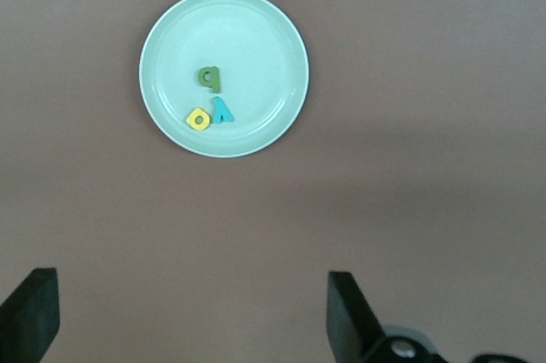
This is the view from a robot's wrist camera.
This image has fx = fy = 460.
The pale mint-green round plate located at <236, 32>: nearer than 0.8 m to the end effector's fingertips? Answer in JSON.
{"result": true}
